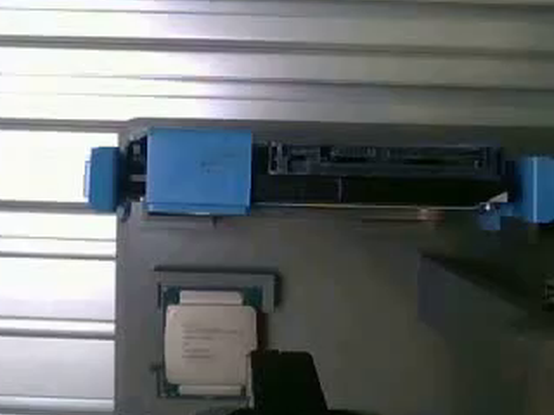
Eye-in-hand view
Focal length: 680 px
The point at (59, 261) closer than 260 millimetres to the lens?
no
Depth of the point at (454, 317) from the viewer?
about 269 millimetres
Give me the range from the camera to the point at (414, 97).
about 330 millimetres
